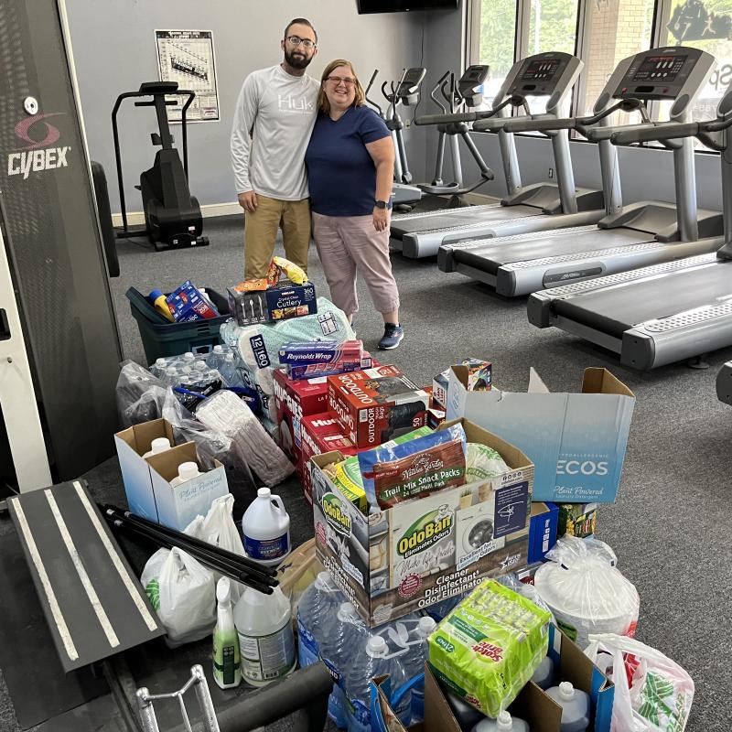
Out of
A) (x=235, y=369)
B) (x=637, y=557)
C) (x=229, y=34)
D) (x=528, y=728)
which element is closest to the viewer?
(x=528, y=728)

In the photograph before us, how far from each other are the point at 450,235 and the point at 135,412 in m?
3.62

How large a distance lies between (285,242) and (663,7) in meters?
4.13

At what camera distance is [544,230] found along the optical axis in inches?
233

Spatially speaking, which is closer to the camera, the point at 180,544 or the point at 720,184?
the point at 180,544

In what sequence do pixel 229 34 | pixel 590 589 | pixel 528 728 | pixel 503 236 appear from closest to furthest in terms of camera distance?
1. pixel 528 728
2. pixel 590 589
3. pixel 503 236
4. pixel 229 34

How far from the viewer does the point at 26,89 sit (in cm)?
235

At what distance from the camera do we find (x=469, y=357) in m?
3.97

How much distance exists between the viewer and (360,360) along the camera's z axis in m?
2.87

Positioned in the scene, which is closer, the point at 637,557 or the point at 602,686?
the point at 602,686

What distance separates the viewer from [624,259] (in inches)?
193

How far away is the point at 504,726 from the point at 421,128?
8286 millimetres

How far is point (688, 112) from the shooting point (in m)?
4.67

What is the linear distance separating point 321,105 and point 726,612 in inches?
114

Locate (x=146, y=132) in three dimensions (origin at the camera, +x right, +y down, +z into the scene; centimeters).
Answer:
(-229, -244, 729)

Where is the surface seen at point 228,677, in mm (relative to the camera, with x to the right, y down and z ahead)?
(-357, 808, 1811)

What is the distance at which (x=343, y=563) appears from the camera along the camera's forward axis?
167 cm

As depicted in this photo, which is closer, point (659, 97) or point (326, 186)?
point (326, 186)

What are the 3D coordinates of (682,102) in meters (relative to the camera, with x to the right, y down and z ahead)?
(2.11, -1.76, 4.65)

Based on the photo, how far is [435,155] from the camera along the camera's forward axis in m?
8.59

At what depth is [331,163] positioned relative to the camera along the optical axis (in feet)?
11.8

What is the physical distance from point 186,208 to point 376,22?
3.44 meters

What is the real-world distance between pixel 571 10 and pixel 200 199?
14.1 feet
